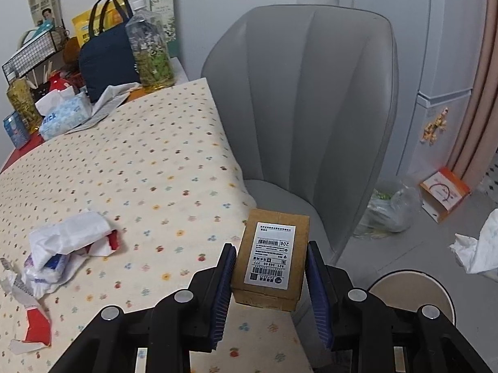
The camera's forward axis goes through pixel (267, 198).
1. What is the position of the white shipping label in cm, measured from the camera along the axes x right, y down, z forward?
(0.1, 3.5, 11.0)
